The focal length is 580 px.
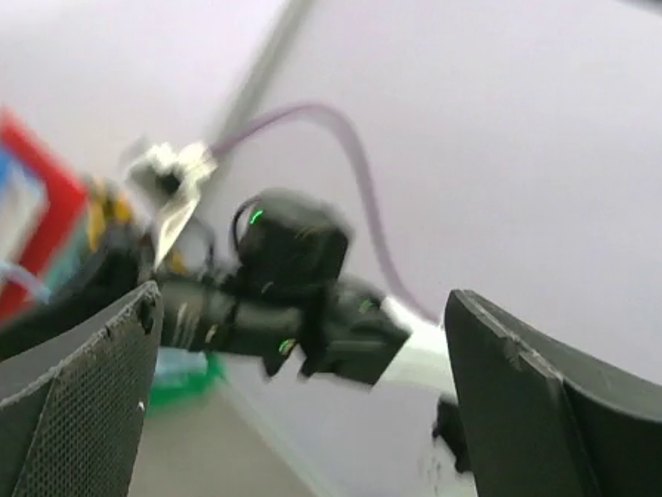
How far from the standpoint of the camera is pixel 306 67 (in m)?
1.125

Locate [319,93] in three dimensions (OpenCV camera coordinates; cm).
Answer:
(-2.2, -29.8, 111.0)

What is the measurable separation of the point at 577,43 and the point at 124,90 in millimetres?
744

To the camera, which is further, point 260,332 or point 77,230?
point 77,230

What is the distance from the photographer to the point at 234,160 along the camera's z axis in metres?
1.210

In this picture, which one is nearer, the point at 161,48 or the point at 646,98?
the point at 646,98

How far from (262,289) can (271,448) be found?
2.287 feet

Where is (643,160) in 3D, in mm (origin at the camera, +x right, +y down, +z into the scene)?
(455, -128, 841)

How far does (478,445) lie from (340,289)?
0.954 feet

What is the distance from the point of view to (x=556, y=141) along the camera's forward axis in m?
0.900

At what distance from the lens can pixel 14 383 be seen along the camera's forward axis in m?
0.084

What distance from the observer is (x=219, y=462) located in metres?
0.909

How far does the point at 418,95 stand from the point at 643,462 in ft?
3.281

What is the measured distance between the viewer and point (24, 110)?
872 mm

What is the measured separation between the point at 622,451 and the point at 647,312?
2.897 feet

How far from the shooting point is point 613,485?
0.070 metres

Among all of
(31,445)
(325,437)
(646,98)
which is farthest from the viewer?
(325,437)

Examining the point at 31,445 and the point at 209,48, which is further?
the point at 209,48

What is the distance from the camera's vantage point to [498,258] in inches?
37.13

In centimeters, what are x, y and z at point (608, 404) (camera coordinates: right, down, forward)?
(3.5, 2.0, 7.5)

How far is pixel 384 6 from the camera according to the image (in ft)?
3.428

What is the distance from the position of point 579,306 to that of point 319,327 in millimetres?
609

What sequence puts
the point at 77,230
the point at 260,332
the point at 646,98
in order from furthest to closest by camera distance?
the point at 646,98 > the point at 77,230 > the point at 260,332
